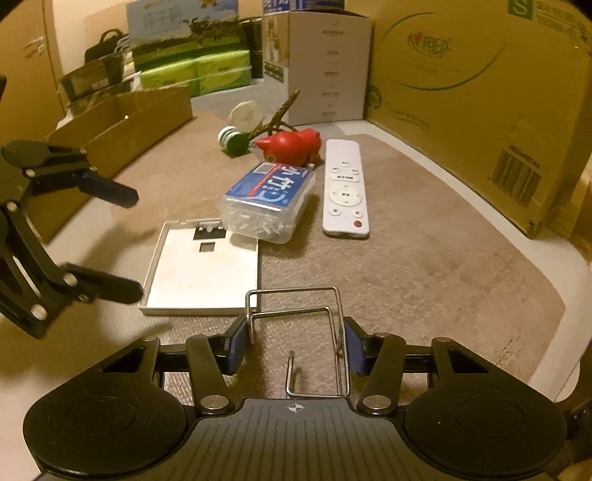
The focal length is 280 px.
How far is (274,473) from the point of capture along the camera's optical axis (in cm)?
3.7

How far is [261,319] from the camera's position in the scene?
0.175 metres

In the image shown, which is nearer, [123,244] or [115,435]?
[115,435]

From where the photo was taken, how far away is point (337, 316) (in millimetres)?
176

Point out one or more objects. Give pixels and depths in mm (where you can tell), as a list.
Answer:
- clear plastic box (267, 202)
- silver wire rack (298, 310)
- counter (426, 259): 207 mm
- white remote (345, 189): 248 mm

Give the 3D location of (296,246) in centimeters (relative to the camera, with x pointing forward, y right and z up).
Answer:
(21.8, 0.0, 0.7)

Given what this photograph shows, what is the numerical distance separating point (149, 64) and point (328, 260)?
0.654 meters

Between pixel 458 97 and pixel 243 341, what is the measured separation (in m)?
0.329

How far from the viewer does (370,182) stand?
280 mm

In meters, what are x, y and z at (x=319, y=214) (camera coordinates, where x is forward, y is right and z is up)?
(0.243, 0.021, 0.036)

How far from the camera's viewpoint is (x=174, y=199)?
261 mm

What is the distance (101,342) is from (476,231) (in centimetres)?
33.8

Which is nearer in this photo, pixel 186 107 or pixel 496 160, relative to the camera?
pixel 496 160

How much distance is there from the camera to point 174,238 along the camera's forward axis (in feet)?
0.732

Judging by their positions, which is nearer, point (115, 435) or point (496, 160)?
point (115, 435)

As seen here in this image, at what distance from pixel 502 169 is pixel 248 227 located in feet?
0.892

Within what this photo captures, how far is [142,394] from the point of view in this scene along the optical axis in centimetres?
5.4

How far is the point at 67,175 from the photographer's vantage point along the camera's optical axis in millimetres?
144
